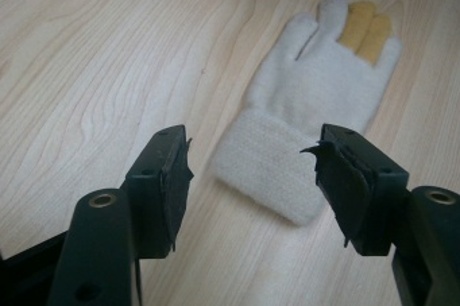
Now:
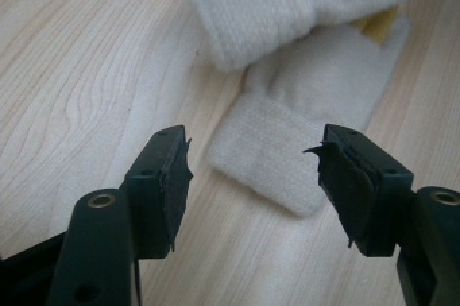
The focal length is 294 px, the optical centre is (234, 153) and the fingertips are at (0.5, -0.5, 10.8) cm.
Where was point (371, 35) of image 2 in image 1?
[364, 56]
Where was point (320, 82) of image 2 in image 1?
[316, 100]
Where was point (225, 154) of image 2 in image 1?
[227, 165]
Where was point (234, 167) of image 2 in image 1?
[235, 178]
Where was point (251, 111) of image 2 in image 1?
[252, 126]
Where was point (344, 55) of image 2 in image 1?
[339, 75]
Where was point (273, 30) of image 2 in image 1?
[272, 51]
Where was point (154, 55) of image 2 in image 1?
[162, 73]
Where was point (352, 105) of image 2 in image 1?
[346, 121]
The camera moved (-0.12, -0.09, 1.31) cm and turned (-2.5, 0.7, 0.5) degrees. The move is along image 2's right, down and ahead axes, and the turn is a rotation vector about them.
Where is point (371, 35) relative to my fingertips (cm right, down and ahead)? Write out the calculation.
In image 1: (364, 56)
Lens distortion: small
With the camera's turn undone = (364, 56) rotated by (2.5, -0.7, -0.5) degrees = (361, 41)
Parallax in x = 361 - 371 = -10 px
Pixels from centre = 361 - 234 = 127 px
Depth = (focal length * move right - pixels from centre * move ahead) / parallax = (294 * (-0.12) - 127 * 1.31) / (-10) = (-35.28 - 166.37) / (-10) = -201.65 / (-10) = 20.2 cm
Right of the camera = (x - centre x) * depth / focal length = (371 - 234) * 20.2 / 294 = 9.4 cm
Down from the camera = (y - centre y) * depth / focal length = (35 - 153) * 20.2 / 294 = -8.1 cm
From the fingertips = (right, down, depth) - fingertips = (9.4, -8.1, 20.2) - (0.5, -0.5, 10.8) = (8.9, -7.6, 9.4) cm
Would closing now pinch that exact spot? no
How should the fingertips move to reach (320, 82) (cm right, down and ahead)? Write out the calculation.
In image 1: (316, 100)
Lens distortion: small
With the camera's turn undone = (316, 100) rotated by (2.5, -0.7, -0.5) degrees = (312, 86)
Parallax in x = 312 - 320 = -8 px, too small to triangulate
Depth by eye ~ 18.1 cm
Right of the camera = (x - centre x) * depth / focal length = (320 - 234) * 18.1 / 294 = 5.3 cm
Down from the camera = (y - centre y) * depth / focal length = (82 - 153) * 18.1 / 294 = -4.4 cm
From the fingertips = (right, down, depth) - fingertips = (5.3, -4.4, 18.1) - (0.5, -0.5, 10.8) = (4.8, -3.9, 7.3) cm
Would closing now pinch that exact spot? no
